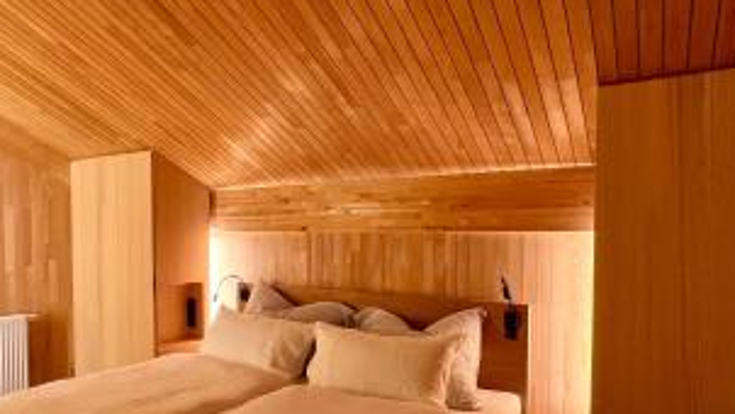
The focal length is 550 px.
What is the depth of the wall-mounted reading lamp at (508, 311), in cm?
277.0
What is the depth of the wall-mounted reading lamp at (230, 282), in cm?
388.9
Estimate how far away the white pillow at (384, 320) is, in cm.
306.3
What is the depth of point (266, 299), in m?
3.59
